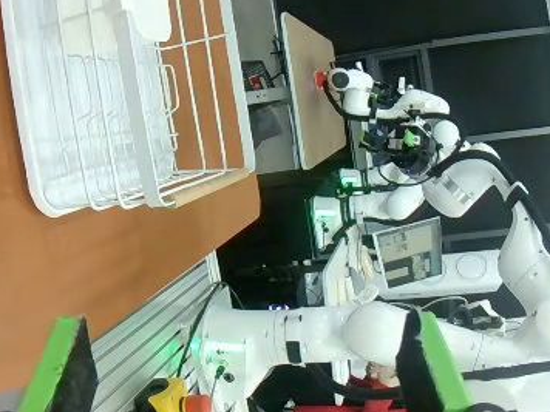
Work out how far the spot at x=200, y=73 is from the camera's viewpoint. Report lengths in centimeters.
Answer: 97.2
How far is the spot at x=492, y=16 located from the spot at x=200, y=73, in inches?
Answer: 172.9
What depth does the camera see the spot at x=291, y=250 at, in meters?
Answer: 2.231
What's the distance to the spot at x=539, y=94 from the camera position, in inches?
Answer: 179.6
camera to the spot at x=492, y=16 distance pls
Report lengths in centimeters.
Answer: 455.7
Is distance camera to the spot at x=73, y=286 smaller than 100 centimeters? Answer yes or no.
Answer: yes
